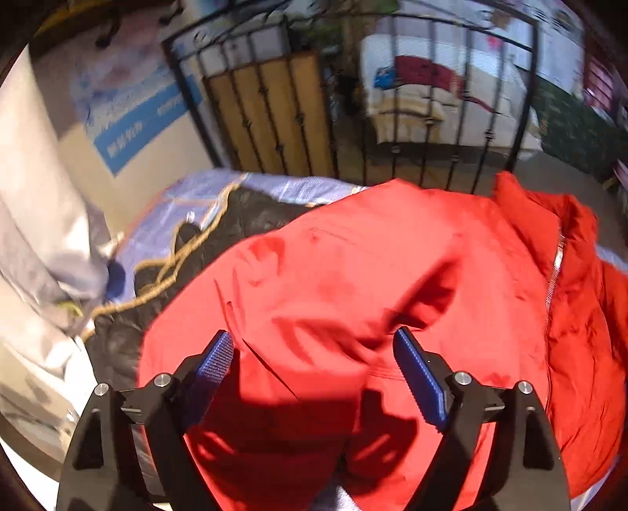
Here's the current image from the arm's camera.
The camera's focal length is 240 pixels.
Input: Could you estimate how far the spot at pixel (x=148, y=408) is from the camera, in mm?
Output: 49 millimeters.
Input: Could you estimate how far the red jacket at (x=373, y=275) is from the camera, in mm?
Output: 127 millimeters.
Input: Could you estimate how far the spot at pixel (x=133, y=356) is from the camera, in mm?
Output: 195 millimeters.
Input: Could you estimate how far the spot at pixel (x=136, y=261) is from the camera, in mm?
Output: 445 millimeters.
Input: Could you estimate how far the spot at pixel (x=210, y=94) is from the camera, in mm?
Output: 705 millimeters.
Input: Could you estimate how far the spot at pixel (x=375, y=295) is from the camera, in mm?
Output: 120 millimeters.
